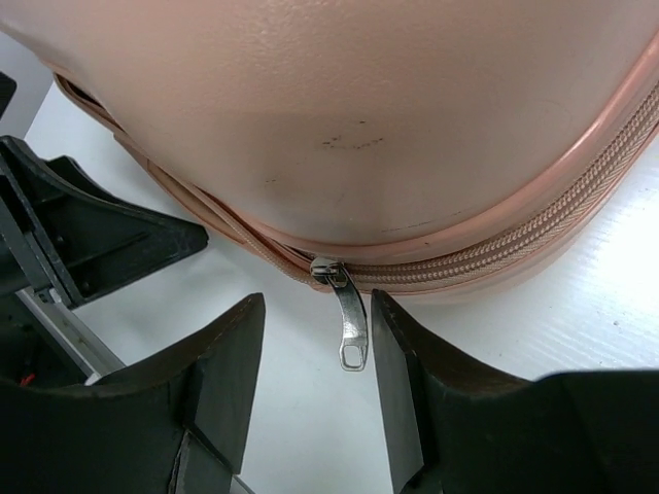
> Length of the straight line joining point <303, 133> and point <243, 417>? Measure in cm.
Roughly 8.1 centimetres.
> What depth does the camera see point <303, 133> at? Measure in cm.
Its depth is about 9.6 centimetres.
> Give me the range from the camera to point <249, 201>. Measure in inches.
It's 4.9 inches away.
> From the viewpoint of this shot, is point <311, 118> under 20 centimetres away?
yes
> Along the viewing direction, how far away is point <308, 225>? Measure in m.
Roughly 0.131 metres.
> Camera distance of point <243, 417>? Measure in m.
Approximately 0.117 metres.
